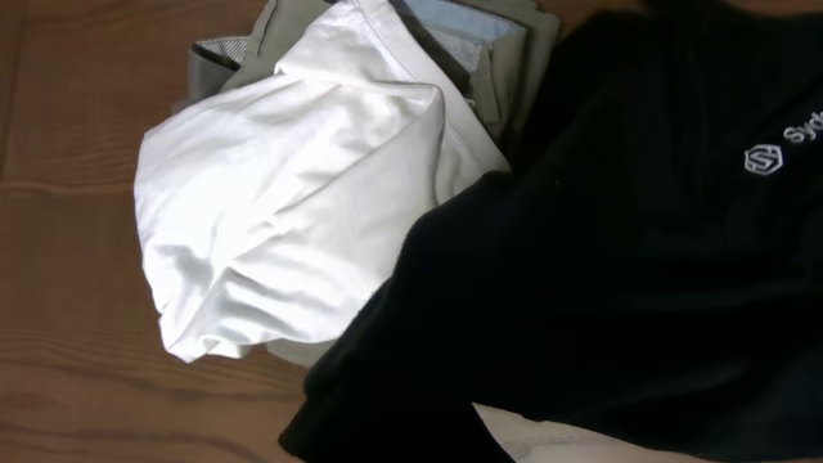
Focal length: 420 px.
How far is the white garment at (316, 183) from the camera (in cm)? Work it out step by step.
Real size ≈ 23.6 cm
Edge pixels: (153, 295), (455, 89)
Apparent size = √((455 − 153)² + (295 − 89)²) = 366 px
Distance = focal length × real size ÷ apparent size = 420 × 23.6 ÷ 366 = 27.1 cm
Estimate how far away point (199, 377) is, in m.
0.394
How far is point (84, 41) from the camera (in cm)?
48.0
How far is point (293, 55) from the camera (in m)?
0.272
